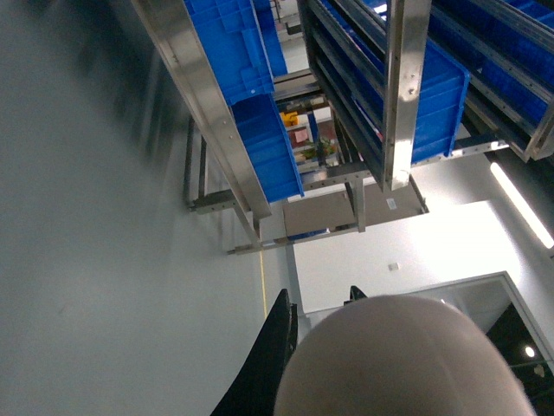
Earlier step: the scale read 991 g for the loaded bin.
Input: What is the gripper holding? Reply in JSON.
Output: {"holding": null}
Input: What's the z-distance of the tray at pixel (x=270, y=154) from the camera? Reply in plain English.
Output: Depth: 118cm.
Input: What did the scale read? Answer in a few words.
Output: 991 g
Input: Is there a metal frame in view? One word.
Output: Yes
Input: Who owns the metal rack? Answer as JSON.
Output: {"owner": null, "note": "can't tell from the photo"}
